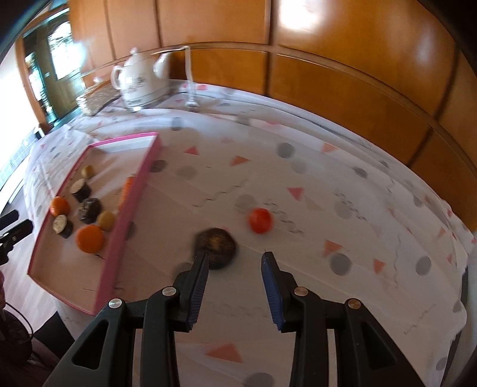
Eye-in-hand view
### After turning the image 90 degrees clockwise, is the carrot above or below the red tomato at (261, 221)?
above

### Tapping the red tomato at (261, 221) on its left side as the camera sees it: will that move the red tomato at (261, 221) away from the orange at (90, 238)?
yes

### If the pink-edged tray at (95, 273) were shoved to the right across the picture, would it head toward the middle or the edge?
the middle

### If the photo were mistakenly rotated 180 degrees and then flipped top-to-bottom, which side of centre would the orange at (90, 238) be on, left or right?
right

